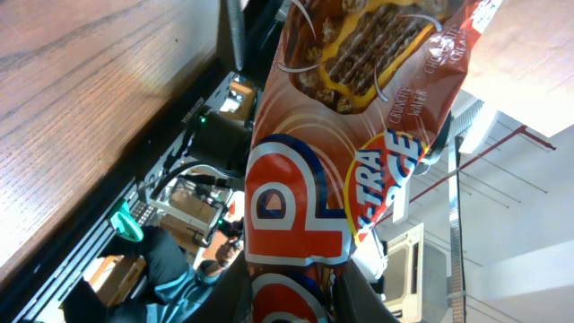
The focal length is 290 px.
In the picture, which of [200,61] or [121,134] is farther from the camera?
[200,61]

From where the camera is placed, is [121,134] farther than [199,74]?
No

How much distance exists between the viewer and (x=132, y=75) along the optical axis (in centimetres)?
23.1

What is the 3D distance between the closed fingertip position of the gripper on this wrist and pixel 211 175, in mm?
266

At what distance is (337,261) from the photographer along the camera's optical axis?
76 mm

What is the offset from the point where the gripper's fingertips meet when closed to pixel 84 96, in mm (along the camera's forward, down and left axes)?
(95, -77, 134)

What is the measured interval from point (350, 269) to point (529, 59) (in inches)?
35.88

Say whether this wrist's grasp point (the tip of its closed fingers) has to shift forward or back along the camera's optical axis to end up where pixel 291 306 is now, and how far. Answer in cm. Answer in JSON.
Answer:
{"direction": "back", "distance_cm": 2.0}

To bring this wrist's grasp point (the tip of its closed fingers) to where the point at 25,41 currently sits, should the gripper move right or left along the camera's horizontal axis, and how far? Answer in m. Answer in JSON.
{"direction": "left", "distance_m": 0.122}

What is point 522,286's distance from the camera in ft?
8.57

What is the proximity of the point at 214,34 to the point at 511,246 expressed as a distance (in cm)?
355.4

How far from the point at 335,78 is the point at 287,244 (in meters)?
0.05

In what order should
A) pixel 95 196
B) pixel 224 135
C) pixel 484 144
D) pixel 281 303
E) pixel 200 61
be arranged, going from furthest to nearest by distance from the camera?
pixel 484 144, pixel 200 61, pixel 224 135, pixel 95 196, pixel 281 303

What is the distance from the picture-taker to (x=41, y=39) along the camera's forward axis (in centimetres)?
14.2

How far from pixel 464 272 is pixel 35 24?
3.64 metres

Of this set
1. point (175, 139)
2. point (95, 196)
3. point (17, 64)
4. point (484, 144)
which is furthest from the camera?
point (484, 144)

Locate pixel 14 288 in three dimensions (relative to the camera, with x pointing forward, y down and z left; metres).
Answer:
(0.209, 0.091, 0.198)

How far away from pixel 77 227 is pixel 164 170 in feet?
0.33

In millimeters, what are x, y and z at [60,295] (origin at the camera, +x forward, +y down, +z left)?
(250, 116, 198)

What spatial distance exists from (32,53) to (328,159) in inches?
6.22

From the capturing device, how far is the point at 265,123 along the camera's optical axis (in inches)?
3.26

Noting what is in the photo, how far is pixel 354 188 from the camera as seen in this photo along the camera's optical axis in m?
0.08

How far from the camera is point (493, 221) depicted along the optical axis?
3105 millimetres

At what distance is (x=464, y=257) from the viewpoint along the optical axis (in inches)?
121.41

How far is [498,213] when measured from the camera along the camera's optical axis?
10.222 feet

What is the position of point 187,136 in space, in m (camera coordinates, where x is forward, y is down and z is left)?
(0.333, -0.029, 0.116)
